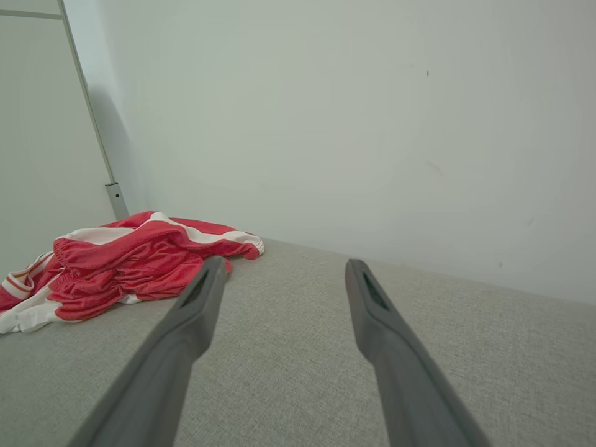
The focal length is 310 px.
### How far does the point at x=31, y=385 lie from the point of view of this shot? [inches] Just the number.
10.1

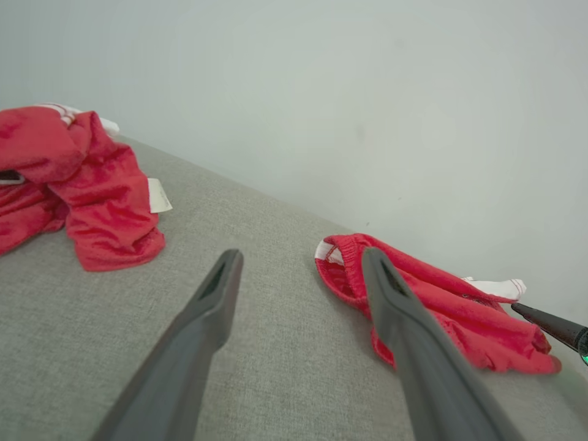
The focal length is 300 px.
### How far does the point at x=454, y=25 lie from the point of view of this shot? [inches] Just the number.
19.4

